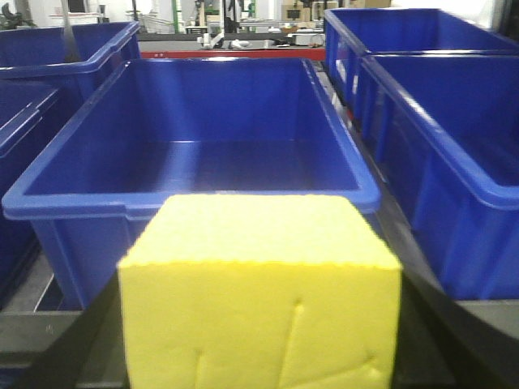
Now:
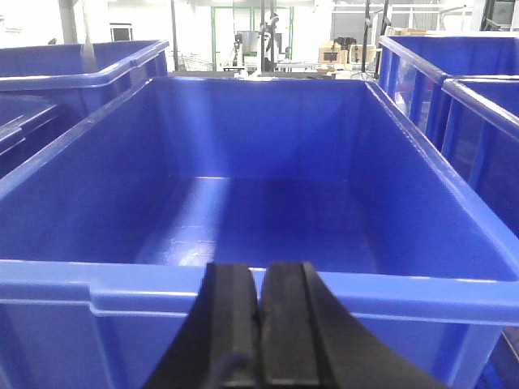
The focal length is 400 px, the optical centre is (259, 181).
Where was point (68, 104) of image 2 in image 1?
[66, 87]
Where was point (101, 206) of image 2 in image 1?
[105, 166]
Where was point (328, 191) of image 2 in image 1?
[278, 148]
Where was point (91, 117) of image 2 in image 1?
[91, 99]
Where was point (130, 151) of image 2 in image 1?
[120, 124]
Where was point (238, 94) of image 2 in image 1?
[202, 72]
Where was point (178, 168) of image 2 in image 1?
[156, 134]
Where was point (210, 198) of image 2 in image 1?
[185, 158]
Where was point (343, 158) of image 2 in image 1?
[289, 121]
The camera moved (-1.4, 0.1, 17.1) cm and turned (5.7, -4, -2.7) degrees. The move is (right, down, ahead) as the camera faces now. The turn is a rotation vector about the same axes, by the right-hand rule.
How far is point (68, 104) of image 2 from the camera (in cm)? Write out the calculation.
In image 1: (66, 87)
Lens distortion: small
Corrected for the turn = (66, 87) rotated by (-5.7, 4, 2.7) degrees = (106, 122)
Disparity in x = 106 − 68 = 38 px
Pixels from centre = 106 − 259 = -153 px
Depth = (focal length × move right − pixels from centre × move ahead) ÷ disparity = (400 × (-1.4) − (-153) × 17.1) ÷ 38 = (-560 − (-2616.3)) ÷ 38 = 2056.3 ÷ 38 = 54.1 cm
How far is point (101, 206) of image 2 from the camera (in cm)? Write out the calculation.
In image 1: (105, 166)
Lens distortion: small
Corrected for the turn = (105, 166) rotated by (-5.7, 4, 2.7) degrees = (136, 199)
Disparity in x = 136 − 101 = 35 px
Pixels from centre = 136 − 259 = -123 px
Depth = (focal length × move right − pixels from centre × move ahead) ÷ disparity = (400 × (-1.4) − (-123) × 17.1) ÷ 35 = (-560 − (-2103.3)) ÷ 35 = 1543.3 ÷ 35 = 44.1 cm
